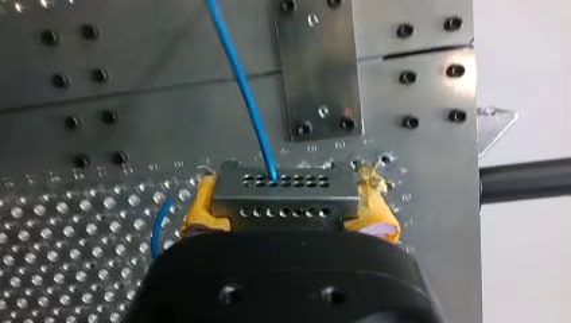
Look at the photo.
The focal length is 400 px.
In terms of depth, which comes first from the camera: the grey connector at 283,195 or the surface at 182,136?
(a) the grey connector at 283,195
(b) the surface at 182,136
(a)
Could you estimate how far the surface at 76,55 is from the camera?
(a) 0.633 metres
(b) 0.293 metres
(b)
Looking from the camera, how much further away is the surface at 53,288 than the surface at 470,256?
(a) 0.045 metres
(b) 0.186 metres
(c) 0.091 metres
(a)
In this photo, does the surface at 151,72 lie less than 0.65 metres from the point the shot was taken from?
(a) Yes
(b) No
(a)
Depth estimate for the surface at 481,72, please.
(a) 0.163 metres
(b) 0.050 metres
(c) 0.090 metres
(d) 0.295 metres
(d)
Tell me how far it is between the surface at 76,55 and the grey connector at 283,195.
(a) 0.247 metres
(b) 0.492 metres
(a)
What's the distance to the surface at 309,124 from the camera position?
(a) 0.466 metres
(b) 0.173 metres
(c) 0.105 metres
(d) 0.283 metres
(d)
